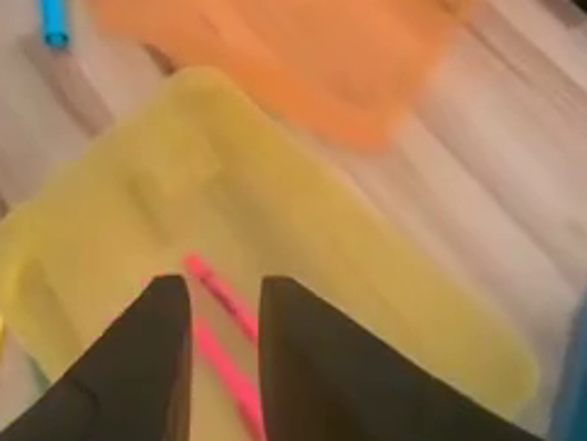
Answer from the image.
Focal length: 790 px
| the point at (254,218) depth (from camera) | 19.6 inches |
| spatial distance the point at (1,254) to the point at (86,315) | 2.5 inches |
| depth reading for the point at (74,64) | 21.4 inches |
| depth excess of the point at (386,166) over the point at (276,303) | 16.3 inches |
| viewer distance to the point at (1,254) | 18.0 inches |
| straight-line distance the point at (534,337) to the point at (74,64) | 13.5 inches |
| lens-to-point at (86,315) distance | 18.8 inches |
